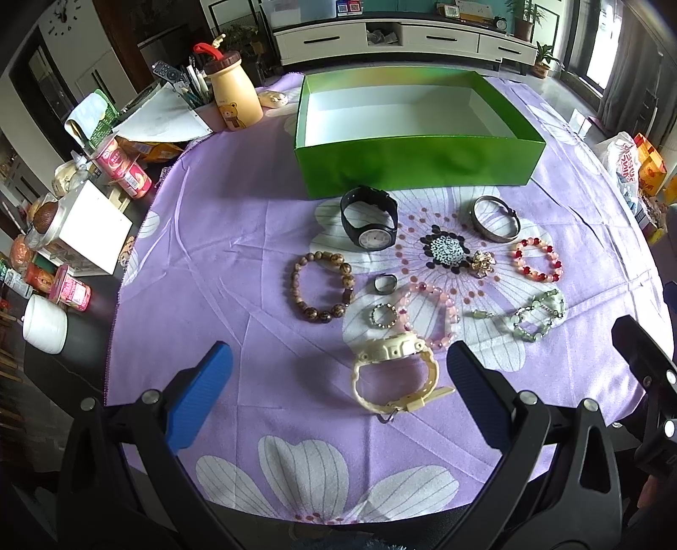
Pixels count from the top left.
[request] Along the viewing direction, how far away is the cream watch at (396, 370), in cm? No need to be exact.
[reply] About 19 cm.
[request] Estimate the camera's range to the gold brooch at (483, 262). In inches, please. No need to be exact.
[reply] About 8 in.
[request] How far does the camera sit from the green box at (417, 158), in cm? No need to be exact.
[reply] About 23 cm.
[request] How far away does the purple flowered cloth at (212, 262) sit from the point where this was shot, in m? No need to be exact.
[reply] About 0.26 m.
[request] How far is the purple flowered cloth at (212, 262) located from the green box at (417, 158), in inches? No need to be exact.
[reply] About 10 in.
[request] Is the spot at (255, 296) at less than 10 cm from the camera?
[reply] No.
